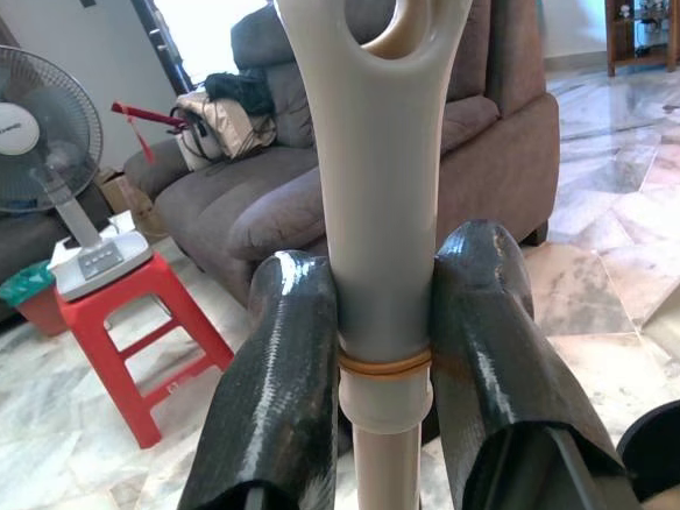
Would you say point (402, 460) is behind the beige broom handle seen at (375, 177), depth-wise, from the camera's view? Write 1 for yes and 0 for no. 1
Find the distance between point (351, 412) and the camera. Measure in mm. The depth is 111 millimetres.
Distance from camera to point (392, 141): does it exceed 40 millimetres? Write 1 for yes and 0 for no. 1
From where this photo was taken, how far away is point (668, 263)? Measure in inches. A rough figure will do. Roughly 45 inches.
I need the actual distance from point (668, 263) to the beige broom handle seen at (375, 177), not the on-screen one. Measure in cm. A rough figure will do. Straight line: 133 centimetres.
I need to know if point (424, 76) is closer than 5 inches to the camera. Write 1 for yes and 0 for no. 1
